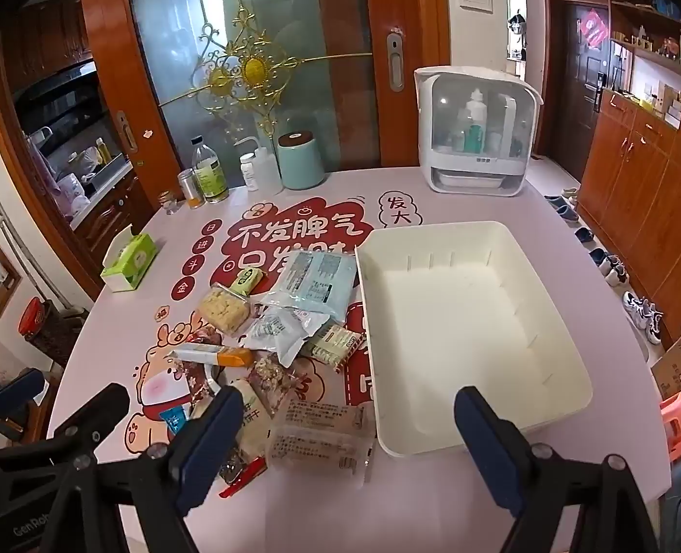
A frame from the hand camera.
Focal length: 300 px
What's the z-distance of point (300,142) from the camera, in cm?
It's roughly 65.7 centimeters from the lens.
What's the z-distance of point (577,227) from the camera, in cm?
It's roughly 161.0 centimeters from the lens.
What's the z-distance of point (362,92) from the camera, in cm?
It's roughly 66.6 centimeters from the lens.
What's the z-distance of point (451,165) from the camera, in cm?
It's roughly 58.0 centimeters from the lens.
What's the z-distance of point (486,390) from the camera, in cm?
It's roughly 32.4 centimeters from the lens.
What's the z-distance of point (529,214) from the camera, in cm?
It's roughly 57.1 centimeters from the lens.
